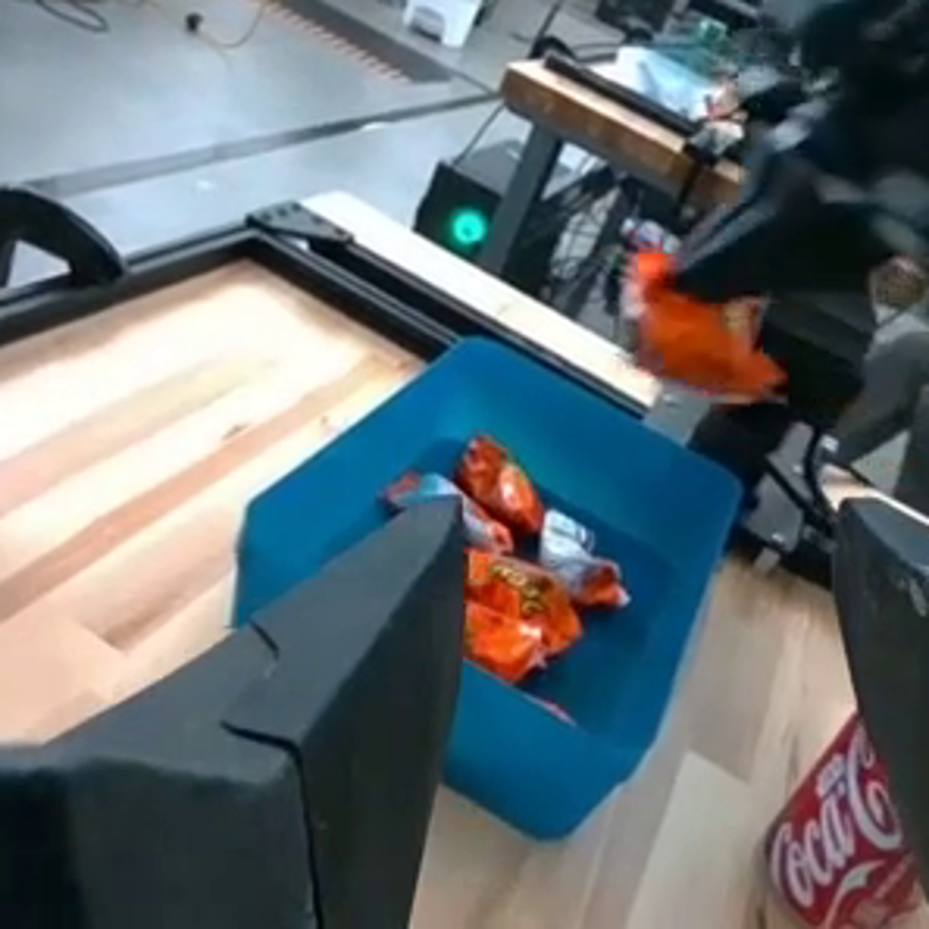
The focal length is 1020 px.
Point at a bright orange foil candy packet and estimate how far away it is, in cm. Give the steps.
Pixel: (699, 336)
Edge pixels: (668, 379), (718, 307)
Span in the image = √((718 − 668)² + (379 − 307)²) = 88 px
Physical span ≈ 3.5 cm
Distance = focal length × physical span ÷ span in the image = 1020 × 3.5 ÷ 88 = 40.6 cm
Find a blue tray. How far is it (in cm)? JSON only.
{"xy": [539, 767], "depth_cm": 38.8}
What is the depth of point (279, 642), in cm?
7.1
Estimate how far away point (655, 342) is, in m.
0.40
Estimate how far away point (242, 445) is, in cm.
54.6
